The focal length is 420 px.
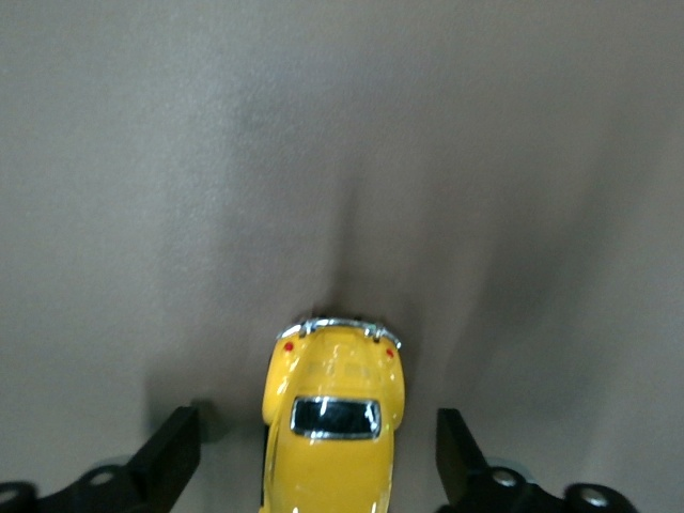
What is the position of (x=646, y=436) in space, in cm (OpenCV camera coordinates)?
(12.0, 7.0, 16.4)

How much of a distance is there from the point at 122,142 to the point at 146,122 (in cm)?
1.0

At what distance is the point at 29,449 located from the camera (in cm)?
14.9

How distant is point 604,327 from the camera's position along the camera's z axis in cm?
15.3

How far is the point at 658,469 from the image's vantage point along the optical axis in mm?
167

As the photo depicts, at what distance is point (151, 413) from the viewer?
149mm

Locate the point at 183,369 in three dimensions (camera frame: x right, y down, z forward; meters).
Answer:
(-0.057, 0.038, 0.146)

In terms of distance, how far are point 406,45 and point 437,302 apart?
0.09 meters

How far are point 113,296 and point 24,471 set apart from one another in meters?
0.08

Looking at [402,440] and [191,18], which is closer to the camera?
[191,18]

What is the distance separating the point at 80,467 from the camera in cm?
15.1

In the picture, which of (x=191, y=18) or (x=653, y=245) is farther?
(x=653, y=245)

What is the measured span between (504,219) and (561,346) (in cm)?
5.4

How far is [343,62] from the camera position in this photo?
0.13 meters

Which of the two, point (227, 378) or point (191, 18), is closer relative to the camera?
point (191, 18)

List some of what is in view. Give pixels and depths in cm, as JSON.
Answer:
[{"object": "yellow beetle car", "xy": [333, 422], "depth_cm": 12.1}, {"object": "brown table cover", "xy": [343, 160], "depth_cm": 13.5}]

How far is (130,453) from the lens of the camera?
0.15 meters

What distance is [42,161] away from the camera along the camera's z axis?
130 mm
